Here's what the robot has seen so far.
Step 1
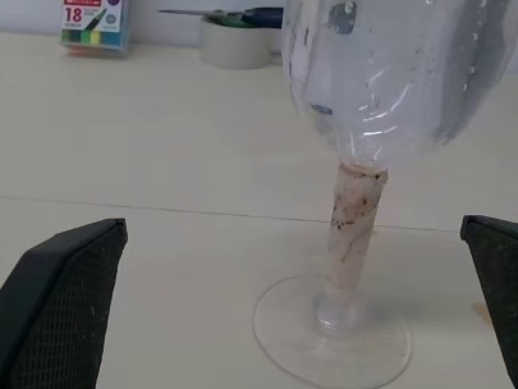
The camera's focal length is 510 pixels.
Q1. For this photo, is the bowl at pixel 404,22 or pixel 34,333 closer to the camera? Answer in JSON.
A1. {"estimate": "pixel 34,333"}

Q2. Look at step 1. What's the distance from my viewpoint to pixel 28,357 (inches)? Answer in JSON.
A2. {"estimate_in": 2.4}

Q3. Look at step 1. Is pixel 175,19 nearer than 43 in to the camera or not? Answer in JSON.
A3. {"estimate": true}

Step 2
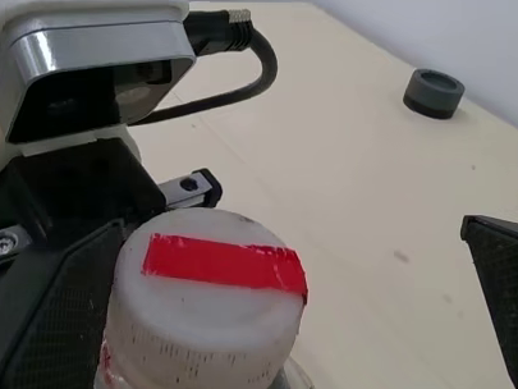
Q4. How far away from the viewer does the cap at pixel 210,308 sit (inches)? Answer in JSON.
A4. {"estimate_in": 3.7}

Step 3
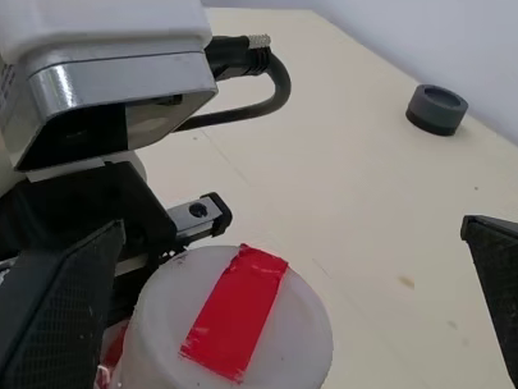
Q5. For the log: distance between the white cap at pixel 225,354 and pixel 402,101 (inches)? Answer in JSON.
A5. {"estimate_in": 23.4}

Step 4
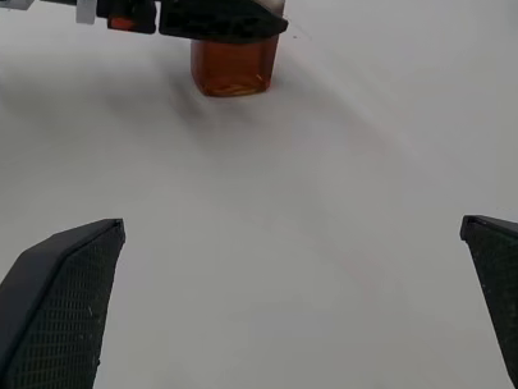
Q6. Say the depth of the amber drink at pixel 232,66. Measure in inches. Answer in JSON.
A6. {"estimate_in": 13.3}

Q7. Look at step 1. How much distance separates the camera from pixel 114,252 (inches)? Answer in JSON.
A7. {"estimate_in": 3.7}

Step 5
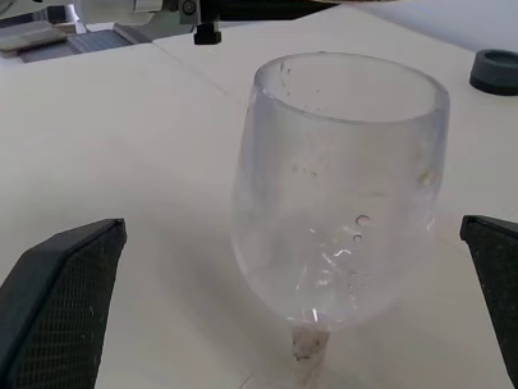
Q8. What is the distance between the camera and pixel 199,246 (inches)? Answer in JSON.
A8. {"estimate_in": 13.6}

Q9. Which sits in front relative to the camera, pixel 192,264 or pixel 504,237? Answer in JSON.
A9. {"estimate": "pixel 504,237"}

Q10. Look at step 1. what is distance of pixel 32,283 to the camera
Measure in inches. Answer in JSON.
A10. {"estimate_in": 2.7}

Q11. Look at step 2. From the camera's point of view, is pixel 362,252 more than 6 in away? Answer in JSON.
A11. {"estimate": true}

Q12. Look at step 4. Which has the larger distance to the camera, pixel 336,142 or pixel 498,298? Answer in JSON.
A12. {"estimate": "pixel 336,142"}

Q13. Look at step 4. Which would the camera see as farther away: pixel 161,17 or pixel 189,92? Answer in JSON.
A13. {"estimate": "pixel 189,92"}

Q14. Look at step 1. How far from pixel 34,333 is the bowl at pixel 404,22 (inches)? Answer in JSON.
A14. {"estimate_in": 5.1}

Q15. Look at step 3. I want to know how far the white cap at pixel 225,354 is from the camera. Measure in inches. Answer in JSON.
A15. {"estimate_in": 3.9}

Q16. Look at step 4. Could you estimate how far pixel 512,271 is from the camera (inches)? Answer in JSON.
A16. {"estimate_in": 3.5}

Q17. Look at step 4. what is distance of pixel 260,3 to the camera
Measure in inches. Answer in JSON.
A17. {"estimate_in": 11.8}

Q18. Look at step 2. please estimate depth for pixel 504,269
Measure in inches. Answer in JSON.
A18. {"estimate_in": 3.5}

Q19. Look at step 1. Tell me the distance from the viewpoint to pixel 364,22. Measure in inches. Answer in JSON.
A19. {"estimate_in": 6.0}

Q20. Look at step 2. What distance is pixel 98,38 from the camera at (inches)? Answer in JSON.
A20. {"estimate_in": 4.1}

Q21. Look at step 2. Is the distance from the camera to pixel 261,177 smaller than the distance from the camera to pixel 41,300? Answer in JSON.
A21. {"estimate": false}

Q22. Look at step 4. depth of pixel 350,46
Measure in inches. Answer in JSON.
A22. {"estimate_in": 16.9}

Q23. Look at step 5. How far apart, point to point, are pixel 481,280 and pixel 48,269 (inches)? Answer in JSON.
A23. {"estimate_in": 3.1}

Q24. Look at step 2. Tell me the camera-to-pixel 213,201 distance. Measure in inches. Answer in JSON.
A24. {"estimate_in": 6.9}

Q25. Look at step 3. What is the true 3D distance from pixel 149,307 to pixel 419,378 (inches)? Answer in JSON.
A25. {"estimate_in": 9.9}

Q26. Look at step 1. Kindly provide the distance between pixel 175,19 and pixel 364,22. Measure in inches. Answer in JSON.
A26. {"estimate_in": 19.9}

